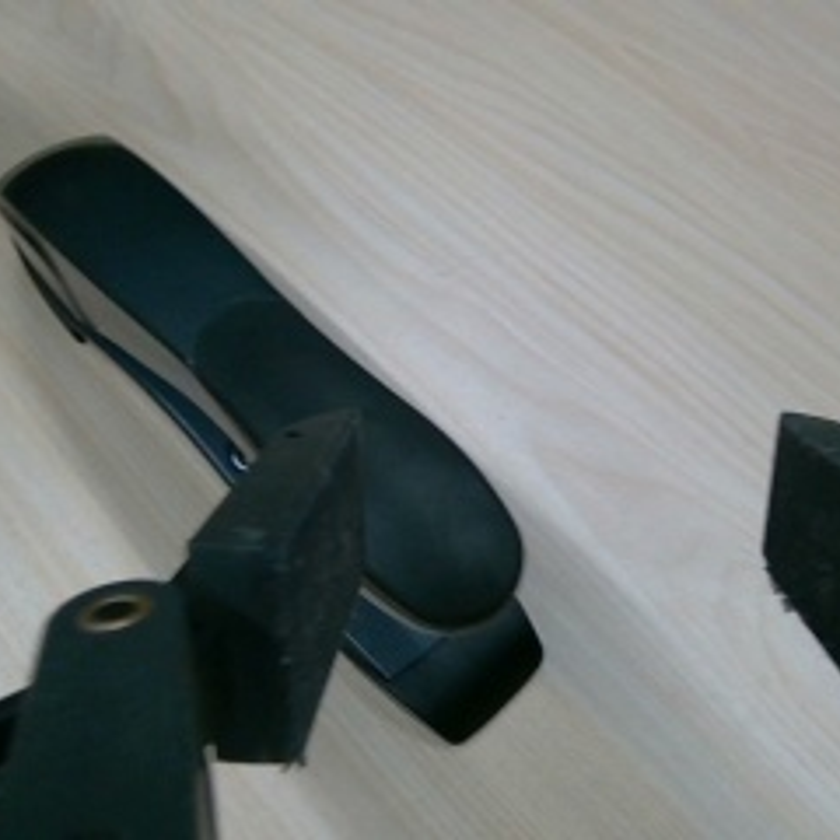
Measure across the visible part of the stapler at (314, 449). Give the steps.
True span: about 20.9 cm
Edges: (54, 147), (521, 688)
Span in pixels = sqrt((521 - 54)^2 + (688 - 147)^2) = 715 px
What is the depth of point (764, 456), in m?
0.27
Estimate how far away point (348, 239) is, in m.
0.30
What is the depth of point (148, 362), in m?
0.20
